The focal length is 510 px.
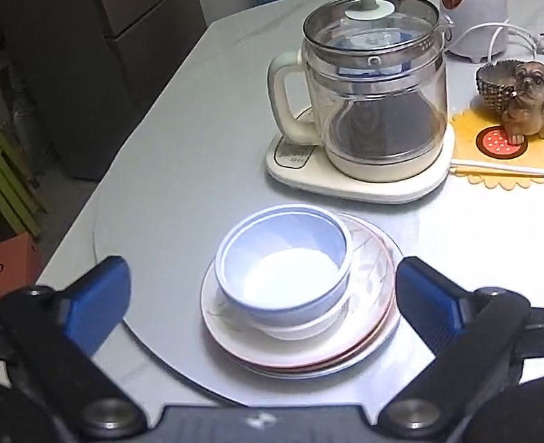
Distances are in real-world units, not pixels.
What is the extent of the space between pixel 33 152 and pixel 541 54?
79.79 inches

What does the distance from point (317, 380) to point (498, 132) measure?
416mm

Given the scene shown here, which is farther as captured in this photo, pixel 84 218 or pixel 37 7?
pixel 37 7

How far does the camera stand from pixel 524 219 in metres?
0.545

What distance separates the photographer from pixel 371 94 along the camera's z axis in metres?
0.510

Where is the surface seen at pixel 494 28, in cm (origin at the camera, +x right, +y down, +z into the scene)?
(35.8, -29.5, 73.0)

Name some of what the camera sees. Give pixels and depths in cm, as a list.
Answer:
- bowl (282, 261): 51.0 cm
- table (144, 142): 82.6 cm

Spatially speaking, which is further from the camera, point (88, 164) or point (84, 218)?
point (88, 164)

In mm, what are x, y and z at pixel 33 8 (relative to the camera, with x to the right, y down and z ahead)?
(-826, -706, 1528)

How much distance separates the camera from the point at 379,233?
0.521 metres

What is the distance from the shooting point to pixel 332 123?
22.23 inches

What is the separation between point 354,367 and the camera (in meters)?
0.469

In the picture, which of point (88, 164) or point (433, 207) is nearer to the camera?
point (433, 207)

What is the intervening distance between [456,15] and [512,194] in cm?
34.0

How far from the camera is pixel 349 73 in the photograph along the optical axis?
0.500 meters

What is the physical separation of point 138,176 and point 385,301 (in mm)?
453

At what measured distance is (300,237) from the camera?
19.85 inches

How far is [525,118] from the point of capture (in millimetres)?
600
